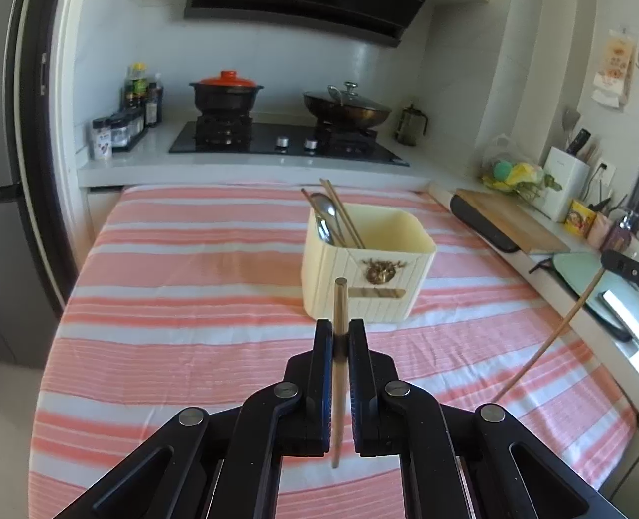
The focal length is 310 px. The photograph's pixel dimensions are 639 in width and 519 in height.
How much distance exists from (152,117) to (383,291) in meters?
1.065

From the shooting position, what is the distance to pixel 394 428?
7.0 cm

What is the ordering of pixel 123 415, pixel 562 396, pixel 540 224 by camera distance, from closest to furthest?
pixel 123 415, pixel 562 396, pixel 540 224

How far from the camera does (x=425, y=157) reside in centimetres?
115.7

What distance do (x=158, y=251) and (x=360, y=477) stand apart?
0.453 metres

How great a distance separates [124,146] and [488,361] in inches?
39.10

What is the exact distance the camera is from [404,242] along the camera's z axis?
46.6 centimetres

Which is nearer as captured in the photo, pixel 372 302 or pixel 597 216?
pixel 372 302

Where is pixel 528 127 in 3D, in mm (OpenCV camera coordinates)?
(791, -500, 891)

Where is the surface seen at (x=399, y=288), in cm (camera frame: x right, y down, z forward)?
(10.6, 3.9, 39.9)

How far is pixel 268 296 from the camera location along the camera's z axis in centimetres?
44.1

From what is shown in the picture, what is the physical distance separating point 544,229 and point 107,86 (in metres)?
1.386

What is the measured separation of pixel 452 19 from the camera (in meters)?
0.929

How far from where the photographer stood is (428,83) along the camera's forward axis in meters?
1.167

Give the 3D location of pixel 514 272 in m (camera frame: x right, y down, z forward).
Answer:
(0.461, 0.034, 0.623)

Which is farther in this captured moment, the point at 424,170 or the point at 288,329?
the point at 424,170

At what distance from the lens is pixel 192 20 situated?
33.64 inches

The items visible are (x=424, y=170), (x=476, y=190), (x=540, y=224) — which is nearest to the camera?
(x=540, y=224)

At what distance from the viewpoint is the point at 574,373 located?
0.369 m

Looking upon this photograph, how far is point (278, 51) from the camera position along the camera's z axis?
103.8 cm

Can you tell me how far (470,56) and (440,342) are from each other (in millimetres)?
1107

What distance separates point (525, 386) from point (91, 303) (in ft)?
2.116

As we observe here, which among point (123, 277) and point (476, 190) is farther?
point (476, 190)
